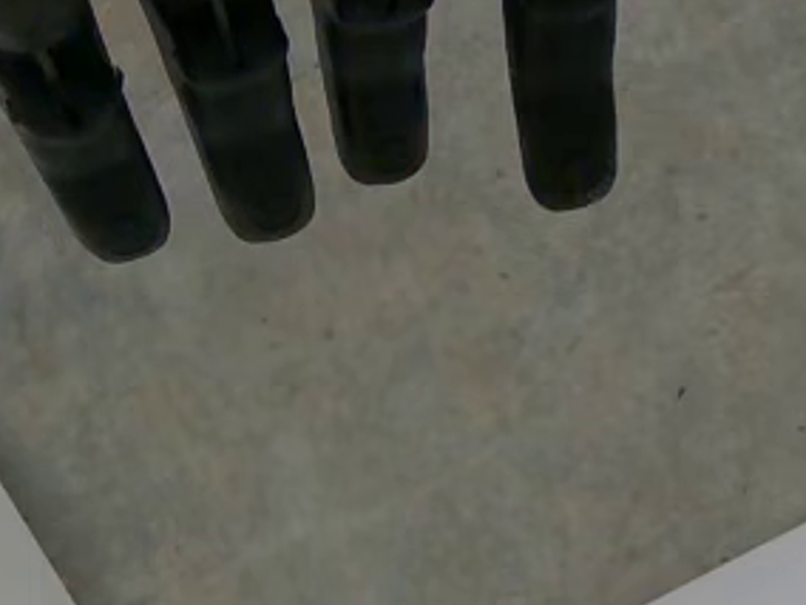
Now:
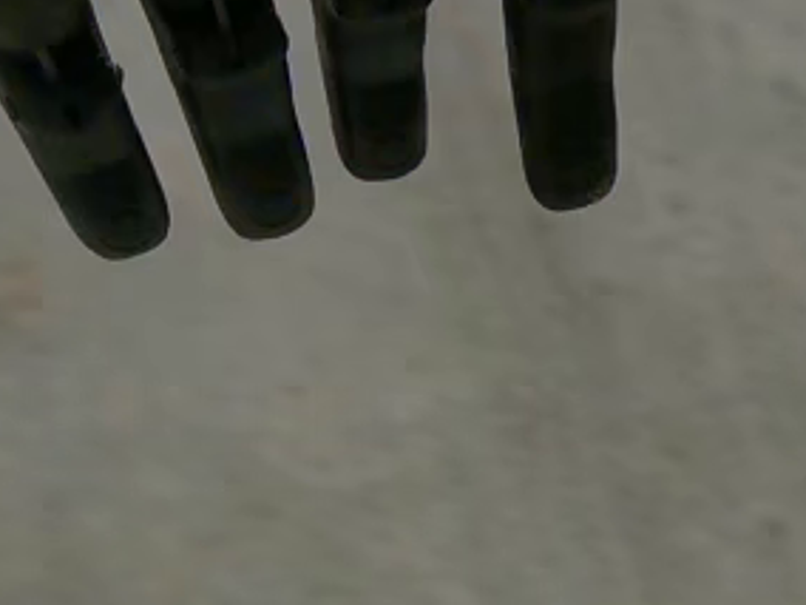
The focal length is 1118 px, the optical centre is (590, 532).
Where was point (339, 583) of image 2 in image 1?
[689, 161]
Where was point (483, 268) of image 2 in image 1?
out of view
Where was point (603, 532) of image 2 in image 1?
out of view
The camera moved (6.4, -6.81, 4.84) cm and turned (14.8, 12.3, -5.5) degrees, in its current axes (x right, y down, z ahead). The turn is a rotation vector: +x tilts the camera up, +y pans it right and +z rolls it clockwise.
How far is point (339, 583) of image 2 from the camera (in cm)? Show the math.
Same point in image 1: (689, 161)
Lens distortion: small
Without the rotation = (689, 161) rotated by (-14.8, -12.3, 5.5) degrees = (468, 462)
Disparity in x = 468 − 339 = 129 px
Pixels from centre = 468 − 590 = -122 px
Depth = (focal length × move right − pixels from centre × move ahead) / disparity = (1118 × 6.4 − (-122) × 4.84) / 129 = (7155.2 − (-590.48)) / 129 = 7745.68 / 129 = 60.0 cm
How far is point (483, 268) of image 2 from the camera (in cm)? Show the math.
Same point in image 1: out of view, so can't triangulate
Estimated depth ≈ 62.3 cm
